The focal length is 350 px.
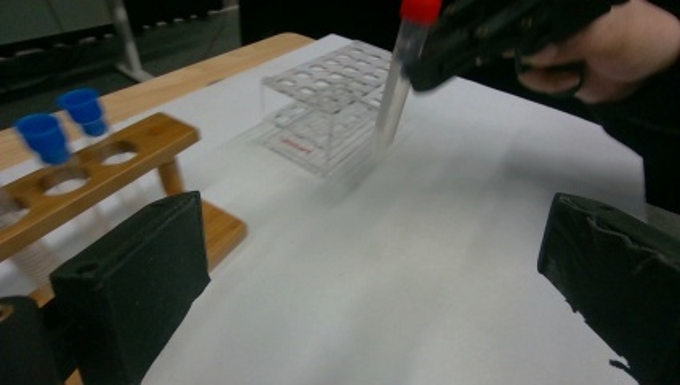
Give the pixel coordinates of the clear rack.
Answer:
(329,113)

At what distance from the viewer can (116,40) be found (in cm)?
191.8

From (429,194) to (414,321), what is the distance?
13.4cm

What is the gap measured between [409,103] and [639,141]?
0.814ft

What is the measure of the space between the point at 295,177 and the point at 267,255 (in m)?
0.10

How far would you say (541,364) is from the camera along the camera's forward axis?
0.729ft

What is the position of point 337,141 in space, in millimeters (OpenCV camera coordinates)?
(-3, -53, 363)

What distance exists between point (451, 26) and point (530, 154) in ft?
0.80

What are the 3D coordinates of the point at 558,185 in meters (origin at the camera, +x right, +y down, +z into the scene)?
(0.232, -0.009, 0.367)

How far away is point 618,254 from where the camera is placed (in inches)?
2.62

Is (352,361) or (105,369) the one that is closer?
(105,369)

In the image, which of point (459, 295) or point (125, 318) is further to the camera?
point (459, 295)

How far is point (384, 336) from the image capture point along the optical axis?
8.85 inches

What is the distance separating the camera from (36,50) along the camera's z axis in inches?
67.05

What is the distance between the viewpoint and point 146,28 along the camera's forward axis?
208.3 centimetres

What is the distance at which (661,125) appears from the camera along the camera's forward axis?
262 millimetres

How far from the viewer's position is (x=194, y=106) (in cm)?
40.2

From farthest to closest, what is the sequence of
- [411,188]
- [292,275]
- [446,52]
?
1. [411,188]
2. [292,275]
3. [446,52]
